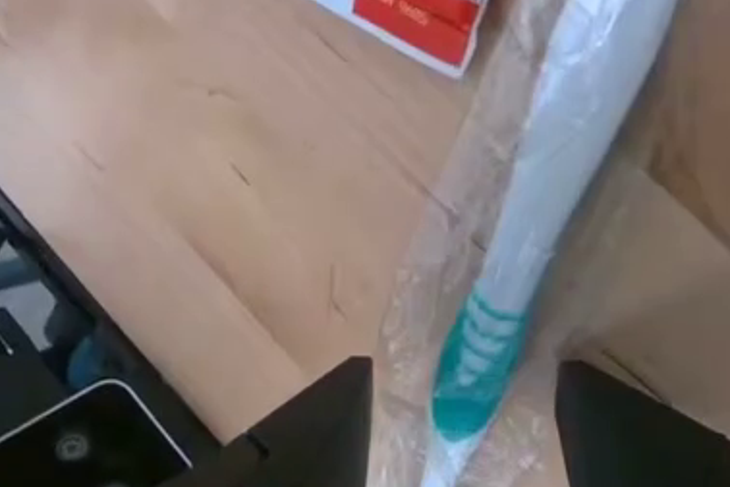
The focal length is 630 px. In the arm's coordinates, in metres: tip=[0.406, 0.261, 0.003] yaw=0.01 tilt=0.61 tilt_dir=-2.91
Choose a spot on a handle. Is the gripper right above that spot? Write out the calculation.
Handle: at (526, 290)
Going straight down, the gripper lands at: (480, 381)
Gap right in the picture ~ 0.006 m
Gap up in the picture ~ 0.020 m
Picture right, in the arm's axes = (cos(yaw), sin(yaw)) = (cos(0.01), sin(0.01)) = (1.000, 0.010)
Picture up, in the arm's axes = (-sin(yaw), cos(yaw)) = (-0.010, 1.000)
Move = gap right * picture right + gap up * picture up = 0.006 * (1.000, 0.010) + 0.020 * (-0.010, 1.000) = (0.006, 0.020) m
Target = tip + move = (0.406, 0.261) + (0.006, 0.020) = (0.412, 0.281) m
Distance to move = sqrt(0.006**2 + 0.020**2) = 0.021 m
Lined up (within 0.02 m)? 0.021 >= 0.02, so no
